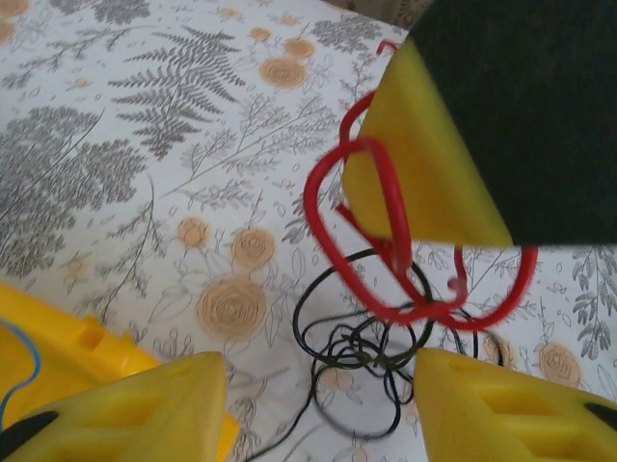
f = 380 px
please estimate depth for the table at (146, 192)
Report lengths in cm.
Roughly 24.5 cm.

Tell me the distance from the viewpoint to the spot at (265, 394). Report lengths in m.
That's 0.195 m.

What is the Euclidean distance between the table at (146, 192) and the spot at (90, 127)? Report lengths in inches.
Roughly 2.8 in.

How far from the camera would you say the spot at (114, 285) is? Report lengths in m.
Depth: 0.211 m.

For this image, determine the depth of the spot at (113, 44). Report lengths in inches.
The spot at (113, 44) sits about 12.3 in away.

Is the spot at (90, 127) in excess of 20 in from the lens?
No

